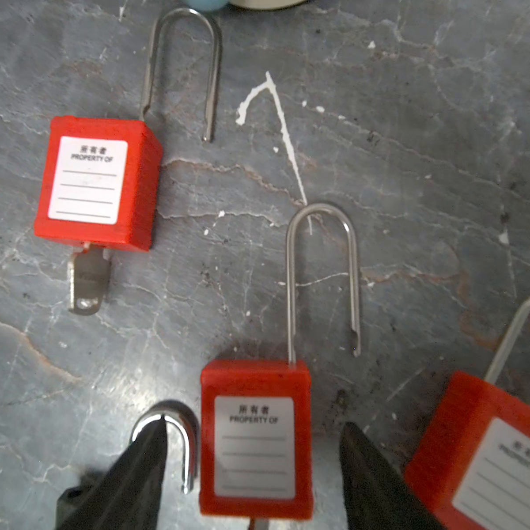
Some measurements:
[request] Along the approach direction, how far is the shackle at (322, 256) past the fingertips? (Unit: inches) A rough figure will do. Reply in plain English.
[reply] In the pointing direction, the distance still to close between the jaws and the shackle at (322, 256) is 2in.
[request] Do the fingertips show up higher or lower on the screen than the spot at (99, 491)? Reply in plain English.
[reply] In the picture, the fingertips appear higher than the spot at (99, 491).
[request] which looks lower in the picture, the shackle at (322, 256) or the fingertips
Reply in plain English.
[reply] In the picture, the fingertips appear lower than the shackle at (322, 256).
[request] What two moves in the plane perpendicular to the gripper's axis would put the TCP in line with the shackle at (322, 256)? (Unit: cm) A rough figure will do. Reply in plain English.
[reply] The in-plane displacement from the gripper axis to the shackle at (322, 256) amounts to 3cm right and 3cm up.
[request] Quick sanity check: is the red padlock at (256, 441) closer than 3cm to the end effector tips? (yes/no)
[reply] yes
